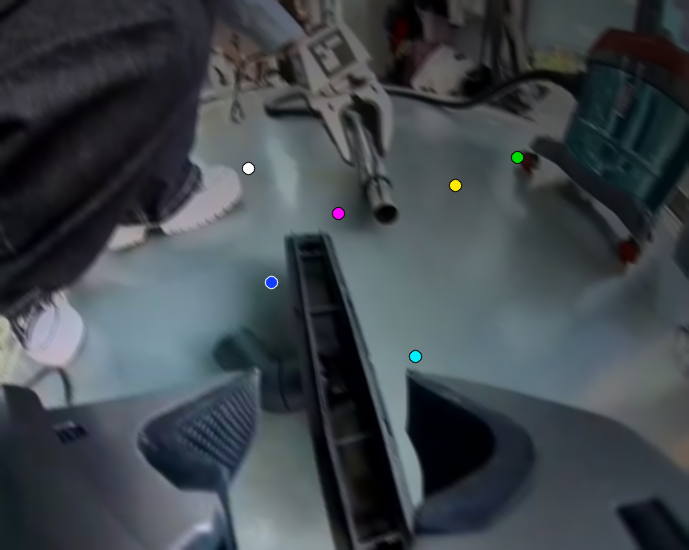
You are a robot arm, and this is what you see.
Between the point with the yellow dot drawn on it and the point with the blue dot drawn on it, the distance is thirteen inches.
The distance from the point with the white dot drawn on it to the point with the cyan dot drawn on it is eighteen inches.
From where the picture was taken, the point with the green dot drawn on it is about eighteen inches away.
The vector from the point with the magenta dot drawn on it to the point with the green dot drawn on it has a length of twenty-two inches.
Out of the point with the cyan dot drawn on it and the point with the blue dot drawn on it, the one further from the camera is the point with the blue dot drawn on it.
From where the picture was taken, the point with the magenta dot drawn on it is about eleven inches away.
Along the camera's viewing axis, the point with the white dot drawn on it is sixteen inches out.
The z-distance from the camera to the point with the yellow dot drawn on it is thirteen inches.
